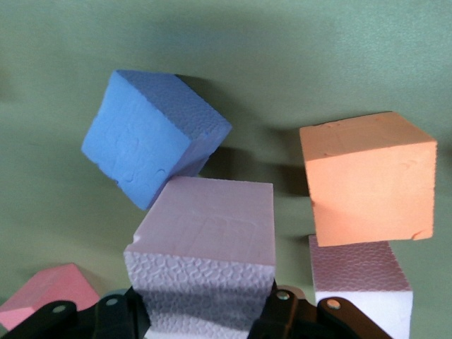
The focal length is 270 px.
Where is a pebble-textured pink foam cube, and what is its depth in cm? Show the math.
Pixel: (200, 257)
Opposite edges: (125, 251), (274, 263)
Span in the image = sqrt((274 - 125)**2 + (263 - 251)**2) = 149 px
Actual span ~ 6.0 cm
Distance from the camera = focal length * actual span / span in the image = 270 * 6.0 / 149 = 10.9 cm
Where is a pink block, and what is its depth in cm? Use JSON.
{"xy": [61, 282], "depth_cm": 29.7}
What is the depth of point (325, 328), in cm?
10.0
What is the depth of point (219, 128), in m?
0.18
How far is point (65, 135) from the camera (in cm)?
23.7
